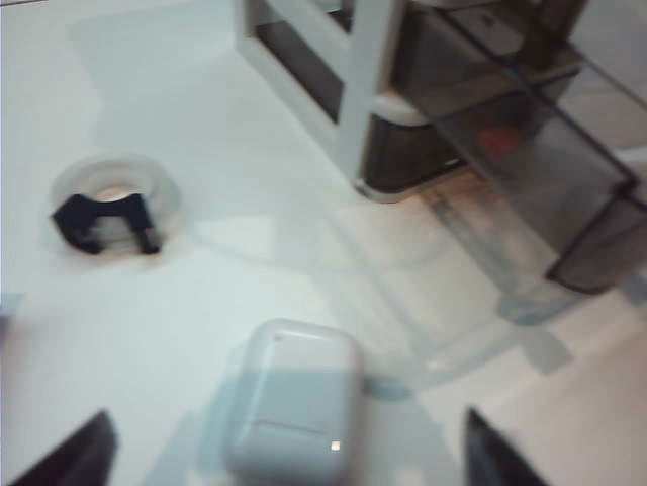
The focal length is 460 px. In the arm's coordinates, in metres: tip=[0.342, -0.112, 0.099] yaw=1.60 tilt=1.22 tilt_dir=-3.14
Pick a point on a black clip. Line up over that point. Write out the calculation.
Black clip: pixel (75, 217)
Where the gripper would land: below the image
Error right in the image ≈ -0.093 m
Error up in the image ≈ 0.097 m
Image right, in the arm's axes = (cos(yaw), sin(yaw)) = (cos(1.60), sin(1.60)) = (-0.029, 1.000)
Image up, in the arm's axes = (-sin(yaw), cos(yaw)) = (-1.000, -0.029)
Move = error right · image right + error up · image up = -0.093 · (-0.029, 1.000) + 0.097 · (-1.000, -0.029) = (-0.094, -0.096) m
New position = tip + move = (0.342, -0.112) + (-0.094, -0.096) = (0.248, -0.208) m
Length of the move = √((-0.094)² + (-0.096)²) = 0.134 m
Lined up to begin with (within 0.02 m)? 0.134 ≥ 0.02, so no
